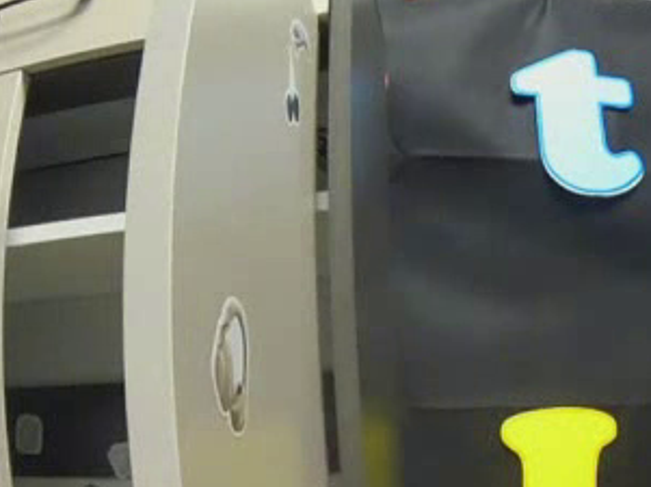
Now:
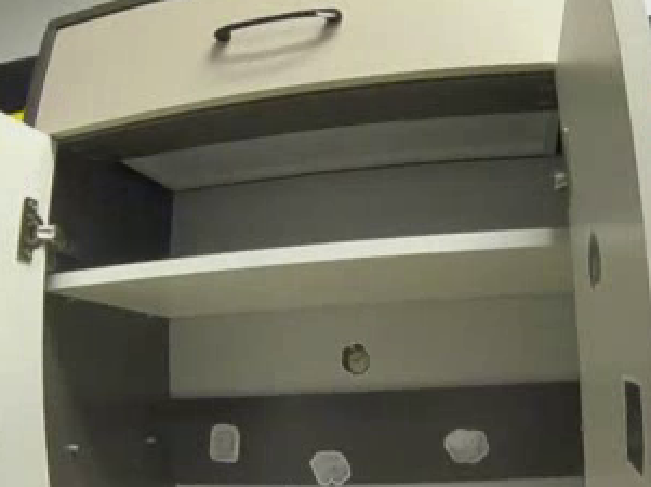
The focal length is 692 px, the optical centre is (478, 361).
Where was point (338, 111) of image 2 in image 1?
[89, 87]
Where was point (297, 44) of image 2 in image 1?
[52, 20]
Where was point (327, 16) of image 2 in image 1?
out of view
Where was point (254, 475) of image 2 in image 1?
[57, 467]
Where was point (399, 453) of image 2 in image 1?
hidden
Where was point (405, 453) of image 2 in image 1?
hidden
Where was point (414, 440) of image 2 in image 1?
hidden
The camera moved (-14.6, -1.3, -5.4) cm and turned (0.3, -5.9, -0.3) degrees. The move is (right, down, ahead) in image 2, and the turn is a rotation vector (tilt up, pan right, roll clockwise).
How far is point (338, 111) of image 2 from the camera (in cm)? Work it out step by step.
Match in image 1: (89, 87)
Lens distortion: too large to triangulate
Depth ≈ 55.7 cm
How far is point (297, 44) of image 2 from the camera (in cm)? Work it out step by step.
Match in image 1: (52, 20)
Lens distortion: too large to triangulate
Depth ≈ 50.1 cm
